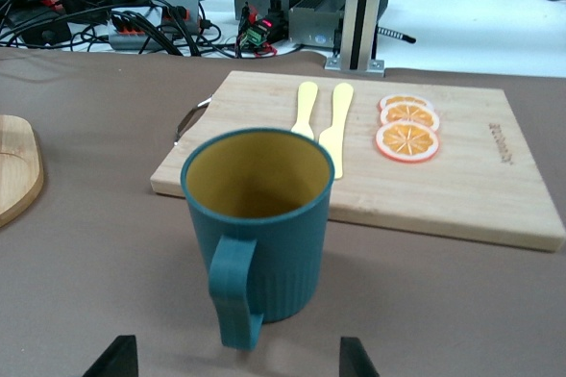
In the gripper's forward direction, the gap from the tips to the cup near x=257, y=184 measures 0.09m.
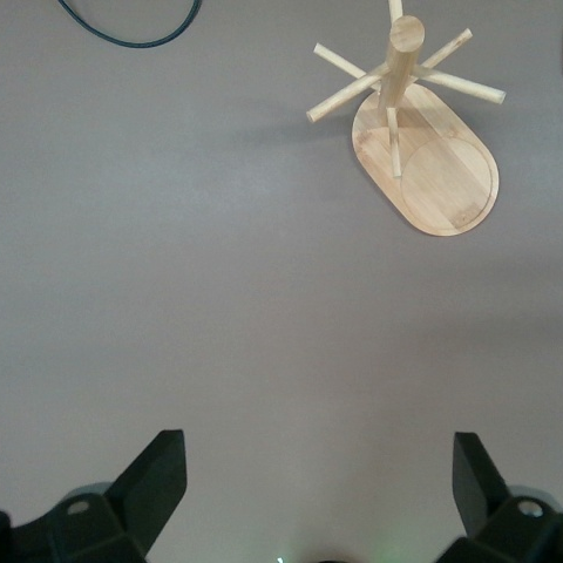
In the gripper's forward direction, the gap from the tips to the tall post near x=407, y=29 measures 0.16m.
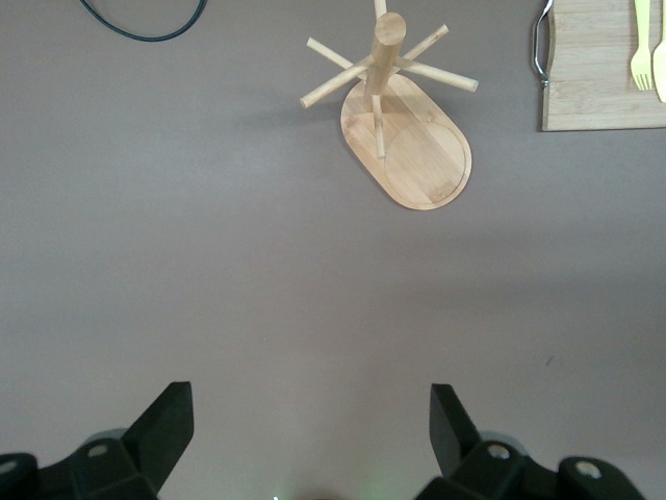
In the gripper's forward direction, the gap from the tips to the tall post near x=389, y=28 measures 0.16m.
